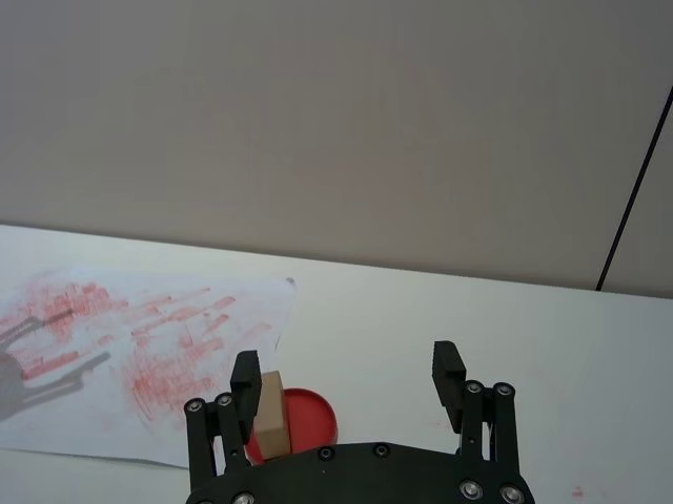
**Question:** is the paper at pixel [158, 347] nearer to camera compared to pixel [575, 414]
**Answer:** no

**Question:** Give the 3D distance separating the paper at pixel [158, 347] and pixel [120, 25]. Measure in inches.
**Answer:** 11.6 in

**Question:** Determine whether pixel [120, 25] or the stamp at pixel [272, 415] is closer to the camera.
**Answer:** the stamp at pixel [272, 415]

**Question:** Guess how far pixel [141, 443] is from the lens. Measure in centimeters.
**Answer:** 29.2 cm

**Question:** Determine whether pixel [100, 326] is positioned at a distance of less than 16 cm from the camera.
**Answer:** no

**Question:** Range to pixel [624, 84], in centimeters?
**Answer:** 30.1 cm

